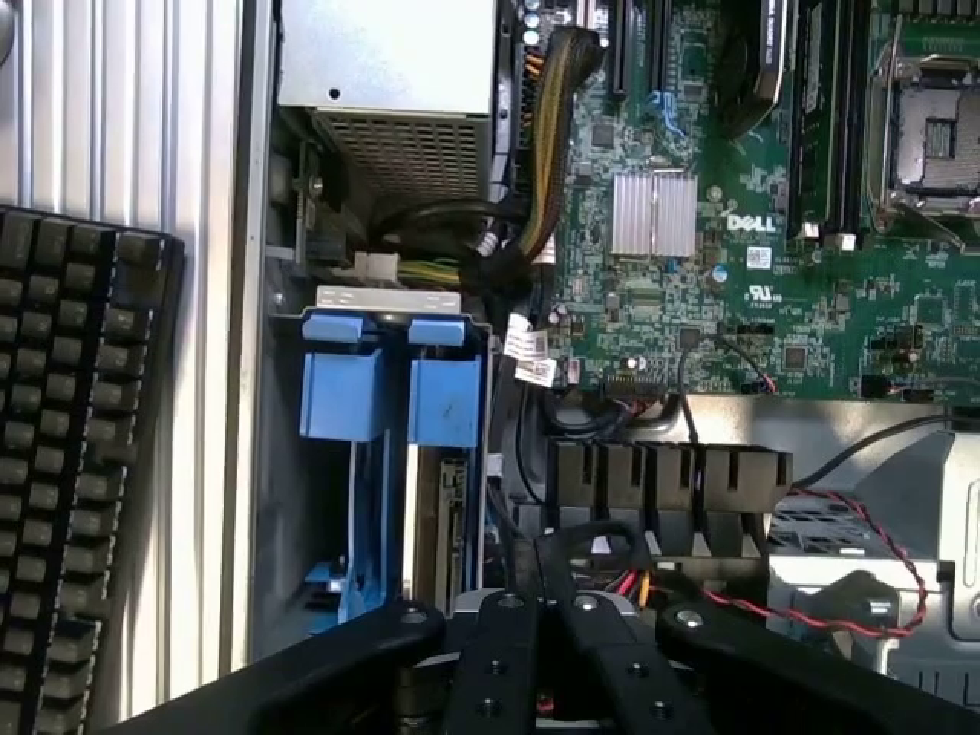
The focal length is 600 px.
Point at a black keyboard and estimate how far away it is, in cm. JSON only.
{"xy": [86, 287], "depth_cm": 30.8}
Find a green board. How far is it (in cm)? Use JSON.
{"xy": [829, 305], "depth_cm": 32.7}
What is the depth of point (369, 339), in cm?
19.3
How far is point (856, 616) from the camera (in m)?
0.19
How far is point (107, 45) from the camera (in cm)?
34.2
